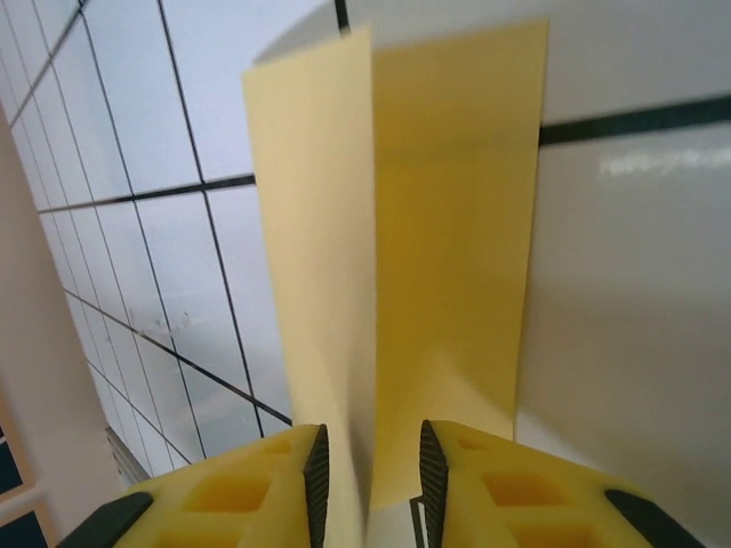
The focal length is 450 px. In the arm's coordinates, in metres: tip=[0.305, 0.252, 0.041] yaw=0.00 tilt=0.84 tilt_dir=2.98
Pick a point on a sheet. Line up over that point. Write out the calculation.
Sheet: pixel (452, 251)
Where the gripper would land: (442, 402)
Offset right in the image ≈ 0.000 m
Offset up in the image ≈ 0.037 m
Image right, in the arm's axes = (cos(yaw), sin(yaw)) = (cos(0.00), sin(0.00)) = (1.000, 0.000)
Image up, in the arm's axes = (-sin(yaw), cos(yaw)) = (0.000, 1.000)
Move = offset right × image right + offset up × image up = 0.000 × (1.000, 0.000) + 0.037 × (0.000, 1.000) = (0.000, 0.037) m
Goal = tip + move = (0.305, 0.252) + (0.000, 0.037) = (0.305, 0.289) m
Distance to move = √(0.000² + 0.037²) = 0.037 m
Lined up to begin with (within 0.02 m)? 0.037 ≥ 0.02, so no
